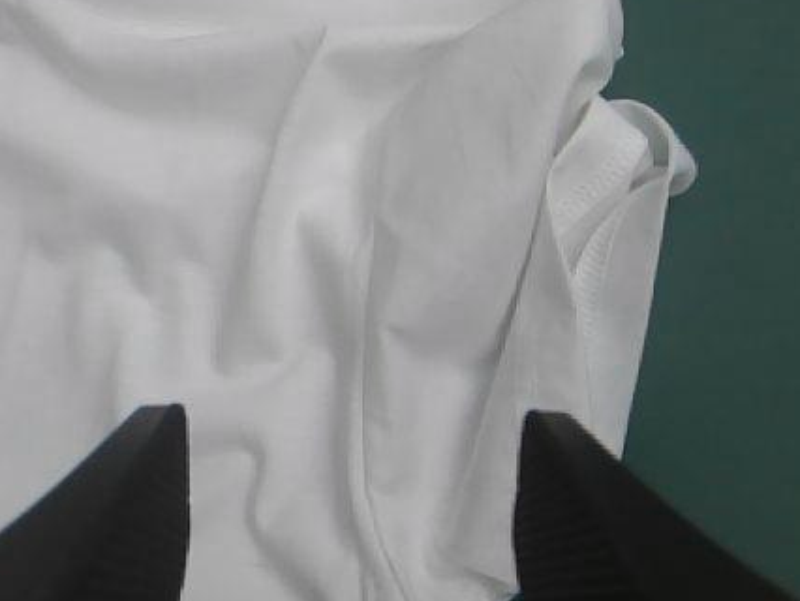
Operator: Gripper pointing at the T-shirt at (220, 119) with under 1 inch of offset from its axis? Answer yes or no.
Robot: no
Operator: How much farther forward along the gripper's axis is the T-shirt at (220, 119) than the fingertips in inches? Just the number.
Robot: 9
